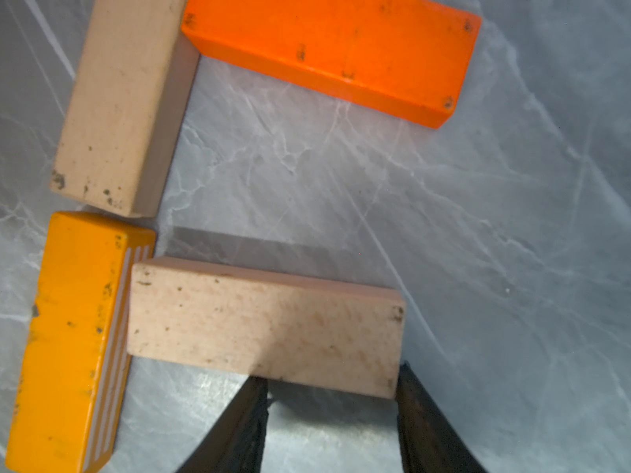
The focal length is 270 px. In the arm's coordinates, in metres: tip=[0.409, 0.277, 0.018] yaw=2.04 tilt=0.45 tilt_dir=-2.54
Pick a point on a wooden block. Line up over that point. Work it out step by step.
Wooden block: at (296, 329)
Where the gripper would land: (333, 382)
Offset right in the image ≈ -0.011 m
Offset up in the image ≈ 0.022 m
Image right, in the arm's axes = (cos(yaw), sin(yaw)) = (cos(2.04), sin(2.04)) = (-0.452, 0.892)
Image up, in the arm's axes = (-sin(yaw), cos(yaw)) = (-0.892, -0.452)
Move = offset right * image right + offset up * image up = -0.011 * (-0.452, 0.892) + 0.022 * (-0.892, -0.452) = (-0.015, -0.020) m
New position = tip + move = (0.409, 0.277) + (-0.015, -0.020) = (0.394, 0.257) m
Distance to move = sqrt((-0.015)^2 + (-0.020)^2) = 0.025 m
Lined up before the move (within 0.02 m)? 0.025 >= 0.02, so no
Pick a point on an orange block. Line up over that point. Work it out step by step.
Orange block: at (380, 53)
Where the gripper would land: (333, 382)
Offset right in the image ≈ 0.014 m
Offset up in the image ≈ 0.101 m
Image right, in the arm's axes = (cos(yaw), sin(yaw)) = (cos(2.04), sin(2.04)) = (-0.452, 0.892)
Image up, in the arm's axes = (-sin(yaw), cos(yaw)) = (-0.892, -0.452)
Move = offset right * image right + offset up * image up = 0.014 * (-0.452, 0.892) + 0.101 * (-0.892, -0.452) = (-0.096, -0.033) m
New position = tip + move = (0.409, 0.277) + (-0.096, -0.033) = (0.313, 0.244) m
Distance to move = sqrt((-0.096)^2 + (-0.033)^2) = 0.102 m
Lined up before the move (within 0.02 m)? 0.102 >= 0.02, so no
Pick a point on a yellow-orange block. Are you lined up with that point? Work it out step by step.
Yellow-orange block: at (75, 363)
Where the gripper would land: (333, 382)
Offset right in the image ≈ -0.086 m
Offset up in the image ≈ 0.009 m
Image right, in the arm's axes = (cos(yaw), sin(yaw)) = (cos(2.04), sin(2.04)) = (-0.452, 0.892)
Image up, in the arm's axes = (-sin(yaw), cos(yaw)) = (-0.892, -0.452)
Move = offset right * image right + offset up * image up = -0.086 * (-0.452, 0.892) + 0.009 * (-0.892, -0.452) = (0.031, -0.081) m
New position = tip + move = (0.409, 0.277) + (0.031, -0.081) = (0.440, 0.196) m
Distance to move = sqrt(0.031^2 + (-0.081)^2) = 0.087 m
Lined up (within 0.02 m)? 0.087 >= 0.02, so no
